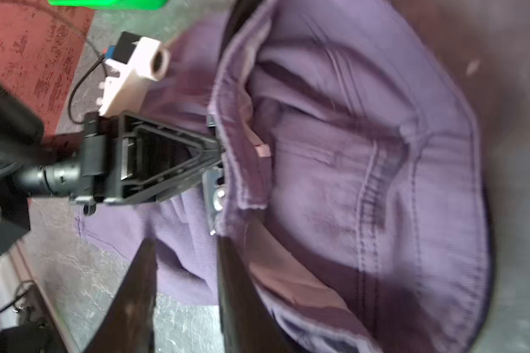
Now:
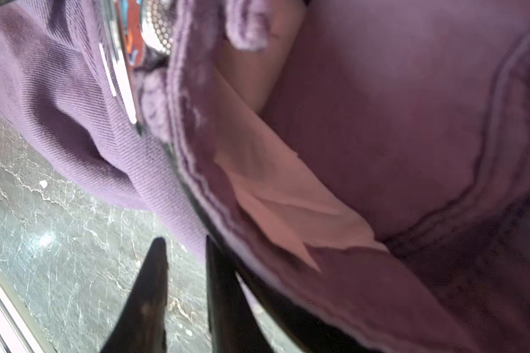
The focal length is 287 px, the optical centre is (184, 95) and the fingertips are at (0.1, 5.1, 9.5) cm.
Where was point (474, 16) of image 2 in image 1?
[330, 177]
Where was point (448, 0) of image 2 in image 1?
[316, 172]
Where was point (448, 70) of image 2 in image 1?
[329, 201]
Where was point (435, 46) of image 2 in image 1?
[318, 192]
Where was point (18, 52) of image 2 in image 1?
[136, 207]
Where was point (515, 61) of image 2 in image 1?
[362, 195]
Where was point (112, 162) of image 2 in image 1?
[190, 269]
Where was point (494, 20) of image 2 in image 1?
[341, 178]
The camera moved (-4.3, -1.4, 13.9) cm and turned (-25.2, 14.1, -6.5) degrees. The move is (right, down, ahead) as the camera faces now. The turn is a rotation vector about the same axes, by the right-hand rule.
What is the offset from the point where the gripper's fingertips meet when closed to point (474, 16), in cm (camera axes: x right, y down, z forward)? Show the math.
Match in image 1: (330, 177)
Lens distortion: small
With the camera's turn undone = (330, 177) rotated by (25.2, -14.1, 6.5) degrees = (244, 57)
Parallax in x = 244 - 474 = -230 px
Pixels from centre = 244 - 184 = 60 px
Depth = (focal length * move right - pixels from centre * move ahead) / parallax = (287 * (-4.3) - 60 * 13.9) / (-230) = (-1234.1 - 834) / (-230) = -2068.1 / (-230) = 9.0 cm
Right of the camera ~ 9.1 cm
Down from the camera ~ -2.3 cm
From the fingertips = (right, down, depth) - fingertips = (9.1, -2.3, 9.0) - (0.1, 5.1, 9.5) = (9.0, -7.4, -0.5) cm
Would closing now pinch that exact spot? no
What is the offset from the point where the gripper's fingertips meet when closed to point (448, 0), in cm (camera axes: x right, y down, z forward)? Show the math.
Match in image 1: (316, 172)
Lens distortion: small
With the camera's turn undone = (316, 172) rotated by (25.2, -14.1, 6.5) degrees = (233, 51)
Parallax in x = 233 - 448 = -215 px
Pixels from centre = 233 - 184 = 49 px
Depth = (focal length * move right - pixels from centre * move ahead) / parallax = (287 * (-4.3) - 49 * 13.9) / (-215) = (-1234.1 - 681.1) / (-215) = -1915.2 / (-215) = 8.9 cm
Right of the camera = (x - centre x) * depth / focal length = (448 - 184) * 8.9 / 287 = 8.2 cm
Down from the camera = (y - centre y) * depth / focal length = (0 - 95) * 8.9 / 287 = -2.9 cm
From the fingertips = (right, down, depth) - fingertips = (8.2, -2.9, 8.9) - (0.1, 5.1, 9.5) = (8.1, -8.0, -0.6) cm
Would closing now pinch that exact spot? no
